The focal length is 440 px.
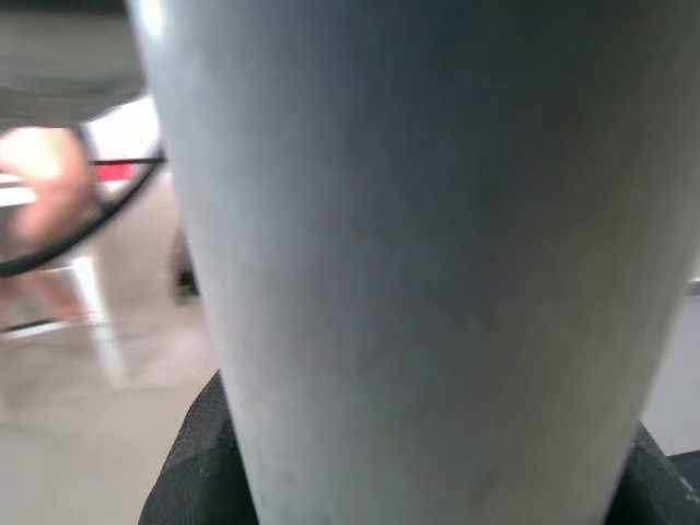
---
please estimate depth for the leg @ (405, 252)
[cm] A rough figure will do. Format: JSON {"value_cm": 5}
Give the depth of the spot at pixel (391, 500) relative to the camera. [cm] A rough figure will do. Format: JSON {"value_cm": 6}
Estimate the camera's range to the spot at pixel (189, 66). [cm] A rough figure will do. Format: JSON {"value_cm": 5}
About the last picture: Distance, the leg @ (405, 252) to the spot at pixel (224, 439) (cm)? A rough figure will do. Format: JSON {"value_cm": 4}
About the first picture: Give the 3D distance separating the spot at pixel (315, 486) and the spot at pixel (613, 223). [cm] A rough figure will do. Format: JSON {"value_cm": 5}
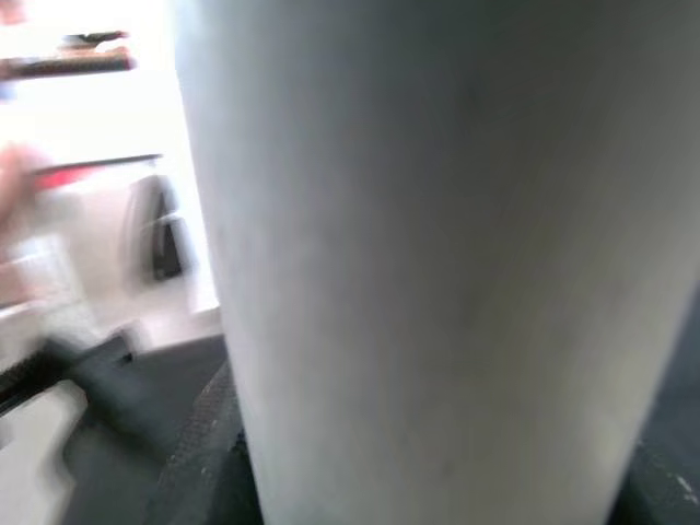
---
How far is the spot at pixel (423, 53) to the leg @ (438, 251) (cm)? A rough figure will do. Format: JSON {"value_cm": 2}
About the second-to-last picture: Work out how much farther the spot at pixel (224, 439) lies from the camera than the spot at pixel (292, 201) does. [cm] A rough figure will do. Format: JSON {"value_cm": 2}
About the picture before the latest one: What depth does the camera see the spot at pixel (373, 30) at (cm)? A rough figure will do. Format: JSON {"value_cm": 4}
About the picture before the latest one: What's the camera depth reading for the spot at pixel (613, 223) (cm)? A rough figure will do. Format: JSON {"value_cm": 4}
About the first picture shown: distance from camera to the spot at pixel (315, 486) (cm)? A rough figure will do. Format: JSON {"value_cm": 6}
